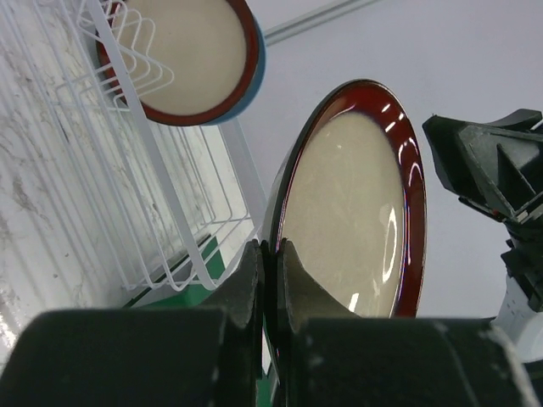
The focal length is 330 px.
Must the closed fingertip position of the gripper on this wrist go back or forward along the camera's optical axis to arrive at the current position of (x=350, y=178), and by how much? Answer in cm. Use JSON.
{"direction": "forward", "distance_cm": 5.7}

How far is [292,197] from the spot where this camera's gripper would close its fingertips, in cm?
2.7

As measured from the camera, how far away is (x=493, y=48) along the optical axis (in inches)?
30.46

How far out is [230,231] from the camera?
2.189ft

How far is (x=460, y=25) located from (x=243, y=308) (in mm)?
941

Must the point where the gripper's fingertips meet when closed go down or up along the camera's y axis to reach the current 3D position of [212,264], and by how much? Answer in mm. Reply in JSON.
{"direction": "down", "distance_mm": 74}

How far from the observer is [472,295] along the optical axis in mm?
801

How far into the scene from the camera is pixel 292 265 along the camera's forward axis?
0.353ft

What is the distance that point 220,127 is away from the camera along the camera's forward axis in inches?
32.65

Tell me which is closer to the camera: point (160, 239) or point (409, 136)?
point (409, 136)

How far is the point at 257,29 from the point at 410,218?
0.327m

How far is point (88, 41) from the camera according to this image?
0.422 meters

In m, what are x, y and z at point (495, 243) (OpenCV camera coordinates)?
(0.513, 0.091, 0.771)

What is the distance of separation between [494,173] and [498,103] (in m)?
0.696

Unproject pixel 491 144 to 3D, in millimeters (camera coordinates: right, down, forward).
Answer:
(159, -44, 243)

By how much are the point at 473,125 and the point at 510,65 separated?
0.725 metres

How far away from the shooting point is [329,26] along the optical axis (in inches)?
32.09

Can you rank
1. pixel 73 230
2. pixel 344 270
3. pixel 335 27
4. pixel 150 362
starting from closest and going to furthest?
1. pixel 150 362
2. pixel 344 270
3. pixel 73 230
4. pixel 335 27

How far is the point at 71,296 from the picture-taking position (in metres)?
0.291

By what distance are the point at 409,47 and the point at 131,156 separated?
70.3cm

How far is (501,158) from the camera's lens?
0.246 meters

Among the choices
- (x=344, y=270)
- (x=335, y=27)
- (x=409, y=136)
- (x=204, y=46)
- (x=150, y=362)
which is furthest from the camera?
(x=335, y=27)

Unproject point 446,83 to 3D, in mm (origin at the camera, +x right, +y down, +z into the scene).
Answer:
(415, -296, 802)

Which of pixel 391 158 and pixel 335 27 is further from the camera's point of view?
pixel 335 27

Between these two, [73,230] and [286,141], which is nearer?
[73,230]

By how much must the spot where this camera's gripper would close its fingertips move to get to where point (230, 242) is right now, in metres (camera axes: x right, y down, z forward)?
(-0.091, 0.057, 0.526)

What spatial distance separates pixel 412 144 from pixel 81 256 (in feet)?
1.019
